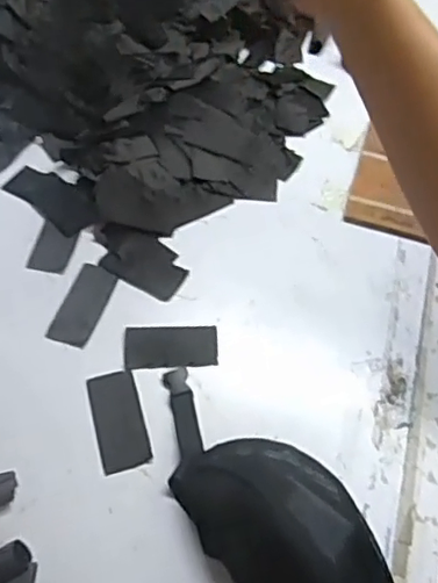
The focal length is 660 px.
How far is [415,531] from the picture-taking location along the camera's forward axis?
761 mm

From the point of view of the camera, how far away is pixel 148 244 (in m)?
0.952

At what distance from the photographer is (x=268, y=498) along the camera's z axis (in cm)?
69.3

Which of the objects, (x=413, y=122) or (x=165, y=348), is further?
(x=165, y=348)

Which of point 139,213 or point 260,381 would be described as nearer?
point 260,381

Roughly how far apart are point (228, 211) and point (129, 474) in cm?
39.7

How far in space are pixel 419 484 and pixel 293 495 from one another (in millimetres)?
169

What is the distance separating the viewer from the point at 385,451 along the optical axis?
2.648 feet

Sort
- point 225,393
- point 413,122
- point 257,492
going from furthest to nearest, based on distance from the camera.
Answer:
point 225,393 → point 257,492 → point 413,122

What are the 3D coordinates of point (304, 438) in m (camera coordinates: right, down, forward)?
(0.103, 0.171, 0.814)

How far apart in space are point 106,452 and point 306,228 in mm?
421

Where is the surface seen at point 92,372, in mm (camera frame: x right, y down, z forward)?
(-155, 96, 846)

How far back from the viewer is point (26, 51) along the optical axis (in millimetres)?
1114

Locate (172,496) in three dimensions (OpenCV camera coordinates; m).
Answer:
(-0.050, 0.220, 0.766)

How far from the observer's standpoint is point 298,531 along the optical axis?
26.84 inches

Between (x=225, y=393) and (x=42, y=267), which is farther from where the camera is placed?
(x=42, y=267)

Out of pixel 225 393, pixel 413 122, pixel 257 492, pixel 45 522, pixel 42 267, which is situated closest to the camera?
pixel 413 122

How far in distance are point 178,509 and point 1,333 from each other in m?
0.315

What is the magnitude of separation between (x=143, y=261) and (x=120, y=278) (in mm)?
40

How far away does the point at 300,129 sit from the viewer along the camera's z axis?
1.089 meters

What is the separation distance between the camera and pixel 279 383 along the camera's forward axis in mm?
856

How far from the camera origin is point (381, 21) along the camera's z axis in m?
0.361

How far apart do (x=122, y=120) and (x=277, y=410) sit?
0.493 m
